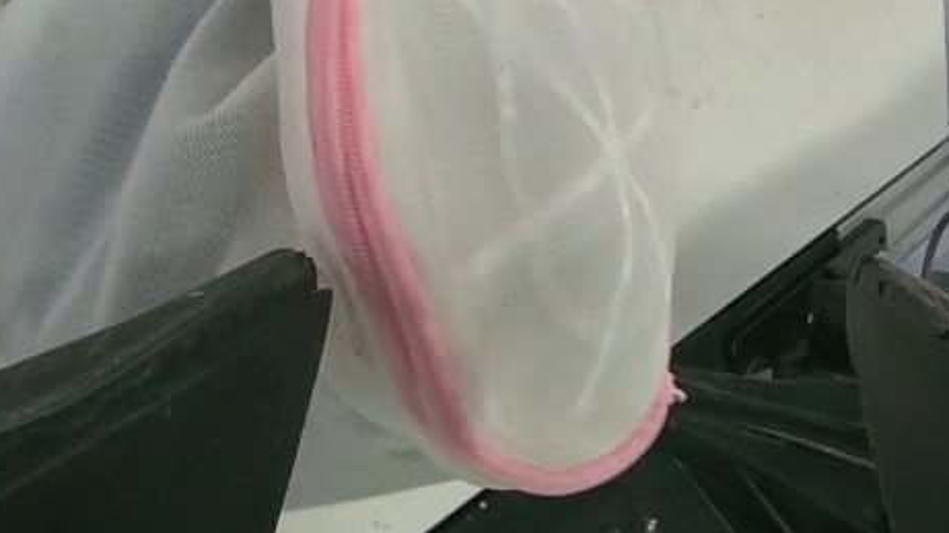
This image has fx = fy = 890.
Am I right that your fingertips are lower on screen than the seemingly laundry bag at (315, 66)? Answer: Yes
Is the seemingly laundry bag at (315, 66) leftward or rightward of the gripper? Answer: Left
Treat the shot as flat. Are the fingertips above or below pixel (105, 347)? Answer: Above
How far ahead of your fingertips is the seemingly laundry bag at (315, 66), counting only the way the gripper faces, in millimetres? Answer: 26 millimetres
